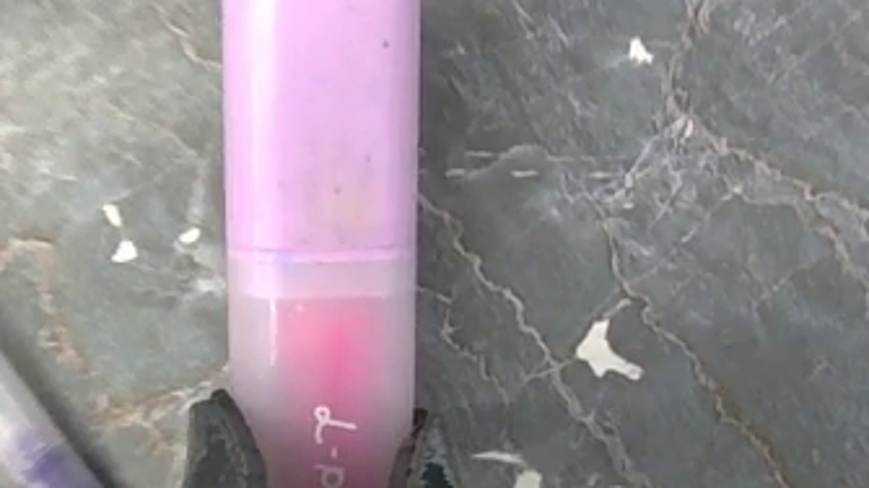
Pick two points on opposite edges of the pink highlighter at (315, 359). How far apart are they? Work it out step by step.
True size ≈ 2.2 cm
Edges: (232, 359), (413, 359)
Apparent size = 413 - 232 = 181 px
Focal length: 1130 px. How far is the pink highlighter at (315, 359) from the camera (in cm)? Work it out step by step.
Depth = focal length · true size / apparent size = 1130 · 2.2 / 181 = 13.7 cm
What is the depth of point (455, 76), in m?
0.171
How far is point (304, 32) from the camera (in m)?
0.128
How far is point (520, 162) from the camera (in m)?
0.172
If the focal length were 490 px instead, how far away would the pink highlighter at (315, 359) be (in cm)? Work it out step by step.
Depth = focal length · true size / apparent size = 490 · 2.2 / 181 = 6.0 cm
